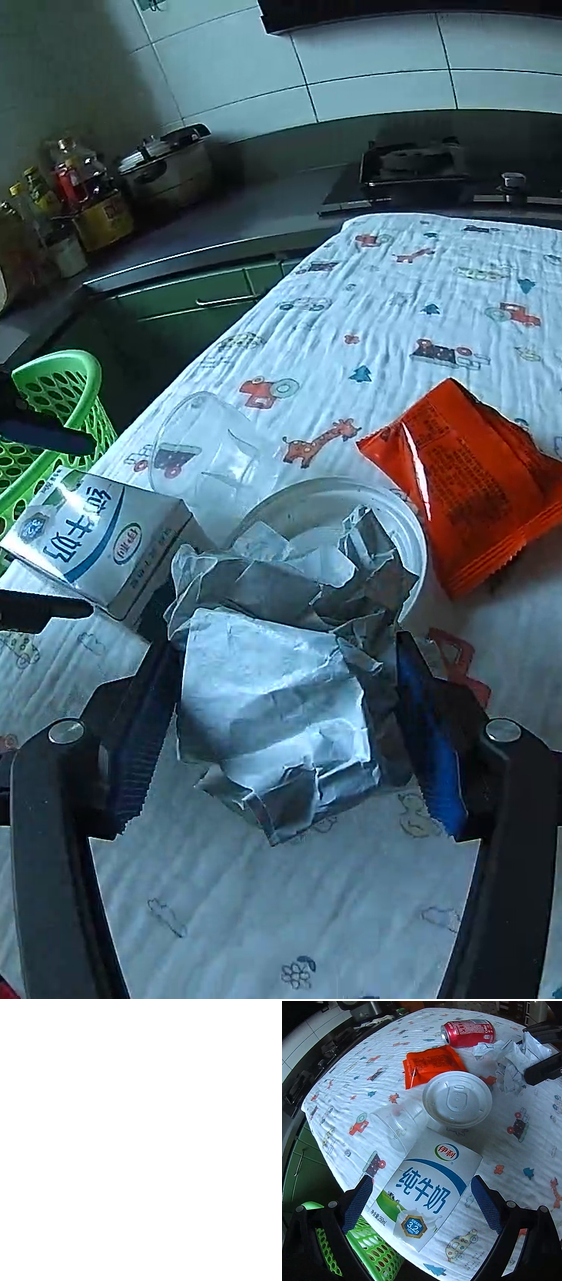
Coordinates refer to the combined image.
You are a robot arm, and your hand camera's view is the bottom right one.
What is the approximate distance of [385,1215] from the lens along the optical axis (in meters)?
0.11

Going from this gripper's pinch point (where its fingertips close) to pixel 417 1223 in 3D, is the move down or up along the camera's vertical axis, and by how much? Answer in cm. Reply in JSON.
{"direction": "down", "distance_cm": 3.7}

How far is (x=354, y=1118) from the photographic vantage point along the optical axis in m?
0.22

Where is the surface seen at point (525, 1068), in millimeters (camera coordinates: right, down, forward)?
(87, -61, 73)

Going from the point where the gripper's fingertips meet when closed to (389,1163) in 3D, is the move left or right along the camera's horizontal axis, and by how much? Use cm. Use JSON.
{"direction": "left", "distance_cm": 4.3}

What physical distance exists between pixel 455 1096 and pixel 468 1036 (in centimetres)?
14.9

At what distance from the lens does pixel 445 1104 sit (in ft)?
0.60

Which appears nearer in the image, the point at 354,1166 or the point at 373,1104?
the point at 354,1166

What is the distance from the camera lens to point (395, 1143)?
0.18m

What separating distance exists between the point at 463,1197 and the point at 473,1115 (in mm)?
104

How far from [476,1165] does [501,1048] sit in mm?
119

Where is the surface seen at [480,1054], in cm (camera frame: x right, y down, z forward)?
(6.5, -9.6, 11.4)

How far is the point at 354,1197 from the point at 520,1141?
0.633 feet

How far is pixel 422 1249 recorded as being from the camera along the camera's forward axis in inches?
4.71

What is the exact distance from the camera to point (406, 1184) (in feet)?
0.37

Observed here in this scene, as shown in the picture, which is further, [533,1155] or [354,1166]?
[354,1166]

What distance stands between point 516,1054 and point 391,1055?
0.29 m

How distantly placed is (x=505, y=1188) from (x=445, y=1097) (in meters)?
0.15

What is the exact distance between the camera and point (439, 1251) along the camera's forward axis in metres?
0.12

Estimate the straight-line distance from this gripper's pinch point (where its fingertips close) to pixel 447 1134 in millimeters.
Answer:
65

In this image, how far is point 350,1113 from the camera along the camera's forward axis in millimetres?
226

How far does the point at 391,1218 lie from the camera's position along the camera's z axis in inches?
4.11

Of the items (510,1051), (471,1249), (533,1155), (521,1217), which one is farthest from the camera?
(533,1155)

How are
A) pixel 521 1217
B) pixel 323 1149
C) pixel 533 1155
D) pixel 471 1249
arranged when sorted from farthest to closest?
1. pixel 323 1149
2. pixel 533 1155
3. pixel 471 1249
4. pixel 521 1217

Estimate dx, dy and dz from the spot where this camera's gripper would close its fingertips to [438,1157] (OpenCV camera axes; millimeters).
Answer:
(15, -19, -14)

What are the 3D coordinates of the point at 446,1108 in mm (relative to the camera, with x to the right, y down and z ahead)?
(34, -45, 180)

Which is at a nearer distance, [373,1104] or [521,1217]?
[521,1217]
